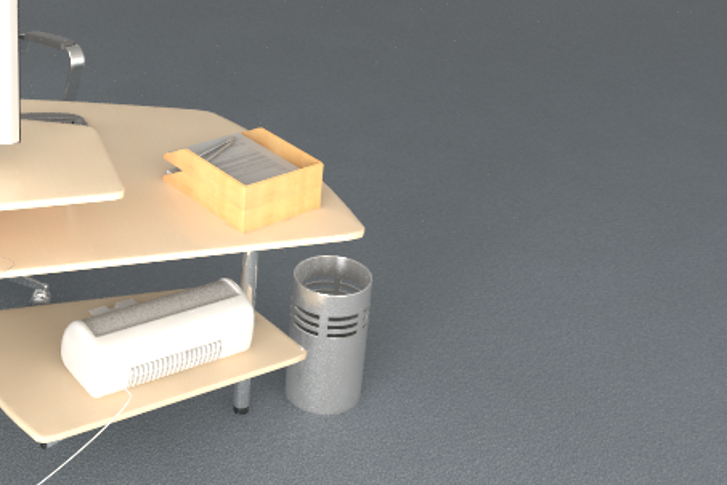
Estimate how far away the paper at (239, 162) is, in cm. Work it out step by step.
Opposite edges: (181, 150), (297, 169)
Physical span ~ 27.0 cm
Span in pixels = sqrt((297 - 181)**2 + (169 - 150)**2) = 118 px
Focal length ~ 1420 px
Depth = focal length * physical span / span in pixels = 1420 * 27.0 / 118 = 324.9 cm
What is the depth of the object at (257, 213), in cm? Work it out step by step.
Opposite edges: (165, 182), (320, 195)
Physical span ~ 36.3 cm
Span in pixels = sqrt((320 - 165)**2 + (195 - 182)**2) = 156 px
Depth = focal length * physical span / span in pixels = 1420 * 36.3 / 156 = 330.4 cm
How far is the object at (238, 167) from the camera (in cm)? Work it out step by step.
Opposite edges: (165, 159), (322, 170)
Physical span ~ 36.4 cm
Span in pixels = sqrt((322 - 165)**2 + (170 - 159)**2) = 157 px
Depth = focal length * physical span / span in pixels = 1420 * 36.4 / 157 = 329.2 cm
